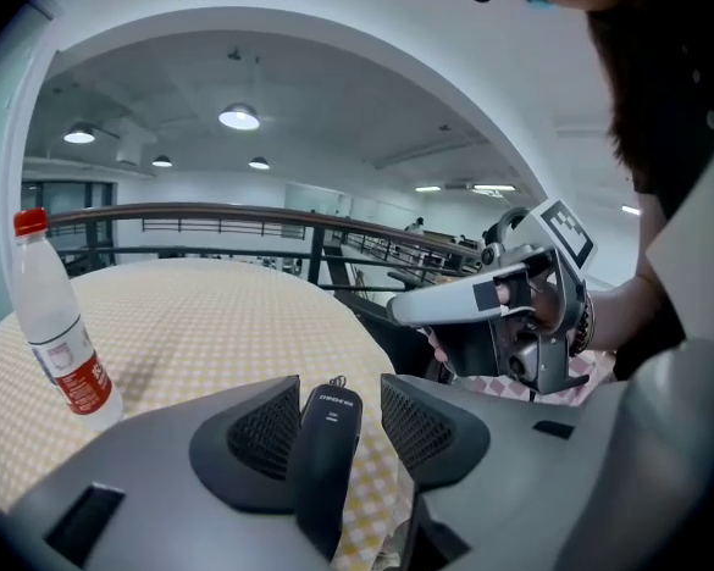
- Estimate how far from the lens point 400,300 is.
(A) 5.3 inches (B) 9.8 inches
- (A) 5.3 inches
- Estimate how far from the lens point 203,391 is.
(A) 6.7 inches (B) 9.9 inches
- (A) 6.7 inches
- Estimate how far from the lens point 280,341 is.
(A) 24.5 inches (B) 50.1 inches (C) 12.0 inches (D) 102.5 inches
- (C) 12.0 inches
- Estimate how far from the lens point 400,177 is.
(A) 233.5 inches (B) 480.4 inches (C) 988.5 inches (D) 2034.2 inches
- (A) 233.5 inches
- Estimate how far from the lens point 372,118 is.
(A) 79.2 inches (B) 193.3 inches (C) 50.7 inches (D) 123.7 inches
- (D) 123.7 inches
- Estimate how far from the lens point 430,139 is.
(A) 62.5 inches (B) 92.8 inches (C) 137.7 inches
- (C) 137.7 inches
